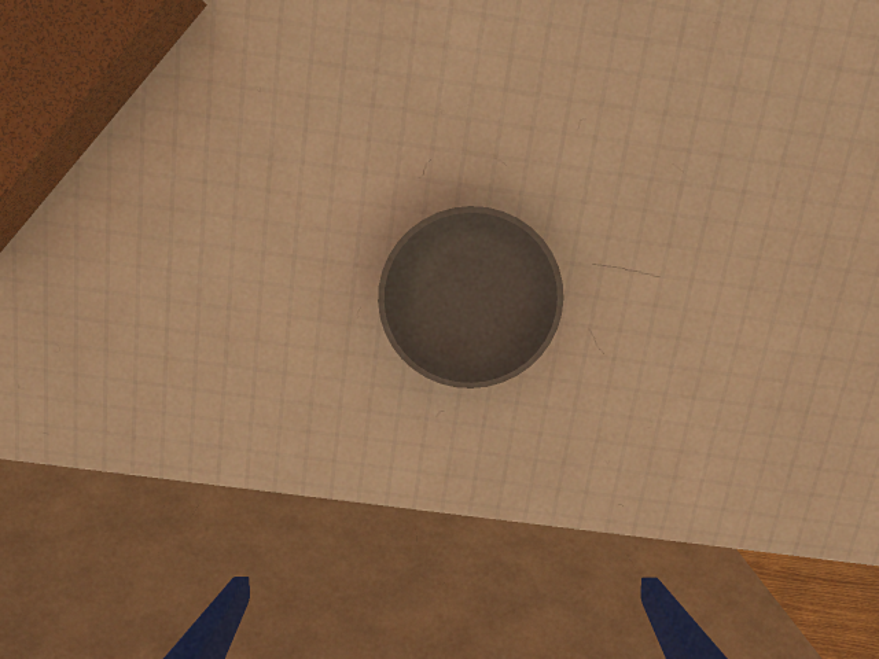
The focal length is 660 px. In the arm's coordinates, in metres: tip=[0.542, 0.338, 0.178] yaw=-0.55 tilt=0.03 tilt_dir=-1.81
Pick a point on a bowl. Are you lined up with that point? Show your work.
Bowl: at (470, 297)
Going straight down, the gripper lands at: (439, 296)
Offset right in the image ≈ 0.016 m
Offset up in the image ≈ -0.001 m
Image right, in the arm's axes = (cos(yaw), sin(yaw)) = (cos(-0.55), sin(-0.55)) = (0.853, -0.523)
Image up, in the arm's axes = (-sin(yaw), cos(yaw)) = (0.523, 0.853)
Move = offset right * image right + offset up * image up = 0.016 * (0.853, -0.523) + (-0.001) * (0.523, 0.853) = (0.013, -0.009) m
Target = tip + move = (0.542, 0.338) + (0.013, -0.009) = (0.555, 0.329) m
Distance to move = sqrt(0.013^2 + (-0.009)^2) = 0.016 m
Lined up (within 0.02 m)? 0.016 < 0.02, so yes
